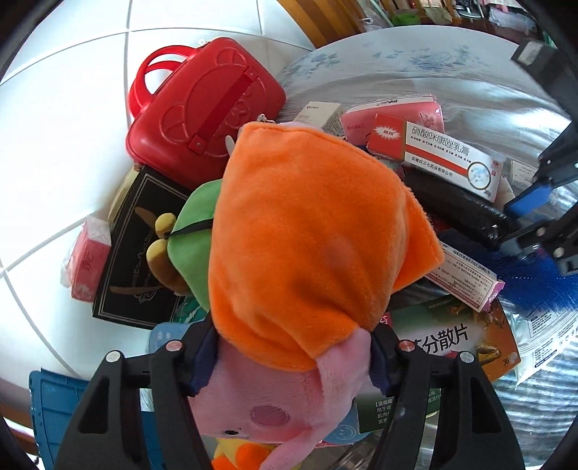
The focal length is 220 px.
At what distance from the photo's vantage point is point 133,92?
25.9 cm

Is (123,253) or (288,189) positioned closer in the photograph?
(288,189)

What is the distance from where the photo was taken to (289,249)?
0.075m

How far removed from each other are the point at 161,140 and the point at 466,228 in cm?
39.5

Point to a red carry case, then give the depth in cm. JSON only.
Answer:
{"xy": [206, 109], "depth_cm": 29.8}

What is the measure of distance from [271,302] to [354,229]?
3.9cm

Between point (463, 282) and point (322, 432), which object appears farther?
point (463, 282)

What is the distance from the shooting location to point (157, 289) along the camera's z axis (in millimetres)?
342

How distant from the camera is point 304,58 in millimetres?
517

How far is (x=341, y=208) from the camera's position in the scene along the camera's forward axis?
7.7 cm

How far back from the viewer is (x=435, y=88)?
0.754 feet

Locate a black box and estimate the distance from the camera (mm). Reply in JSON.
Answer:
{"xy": [141, 246], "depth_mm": 309}

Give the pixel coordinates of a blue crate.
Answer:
[54, 409]

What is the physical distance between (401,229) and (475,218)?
4.96 inches

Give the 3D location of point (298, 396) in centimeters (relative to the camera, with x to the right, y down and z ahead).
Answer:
(0.4, 6.4, 7.8)

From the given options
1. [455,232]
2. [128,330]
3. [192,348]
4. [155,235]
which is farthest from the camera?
[128,330]

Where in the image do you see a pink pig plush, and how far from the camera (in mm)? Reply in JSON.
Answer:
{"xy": [307, 224], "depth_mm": 77}

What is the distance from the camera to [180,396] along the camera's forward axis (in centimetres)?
4.9

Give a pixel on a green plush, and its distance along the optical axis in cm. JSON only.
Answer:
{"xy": [192, 246], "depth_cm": 20.6}

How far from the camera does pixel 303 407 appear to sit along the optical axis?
0.077 metres

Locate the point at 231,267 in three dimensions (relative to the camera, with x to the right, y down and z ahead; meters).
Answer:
(-0.022, 0.009, 0.082)

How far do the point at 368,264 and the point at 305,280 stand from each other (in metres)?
0.024
